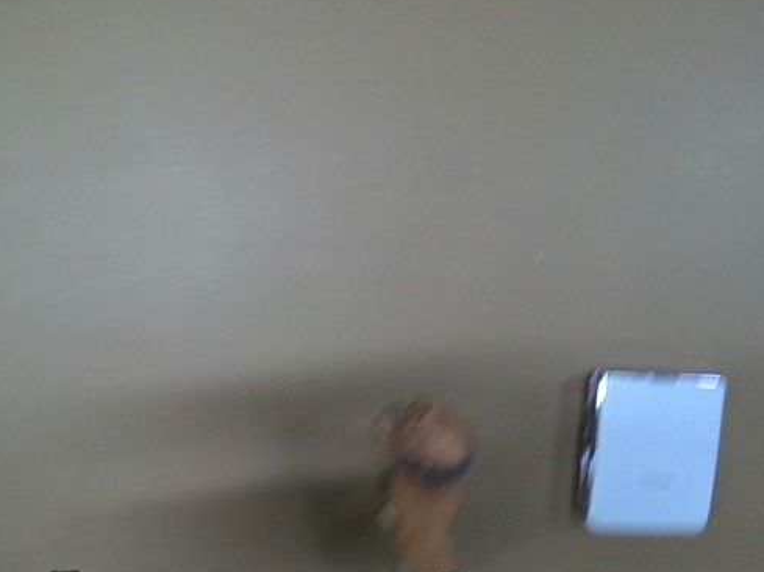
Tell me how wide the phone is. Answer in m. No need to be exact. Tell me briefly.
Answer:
Width-wise, the phone comes in at 0.08 m.
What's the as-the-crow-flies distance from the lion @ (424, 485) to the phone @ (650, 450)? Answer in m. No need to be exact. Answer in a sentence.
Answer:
The real-world distance between the lion and the phone is approximately 0.14 m.
